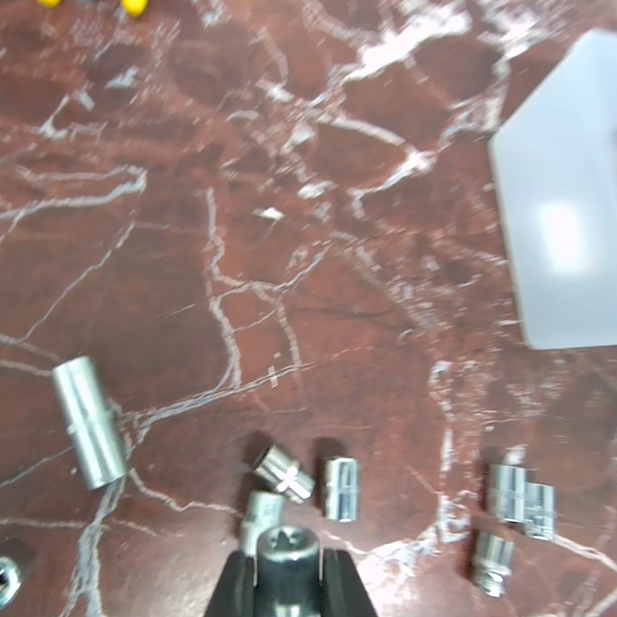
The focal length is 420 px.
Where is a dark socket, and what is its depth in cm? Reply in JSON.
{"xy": [286, 610], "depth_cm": 7.6}
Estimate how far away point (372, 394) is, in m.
0.216
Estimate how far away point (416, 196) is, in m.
0.245
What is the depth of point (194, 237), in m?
0.203
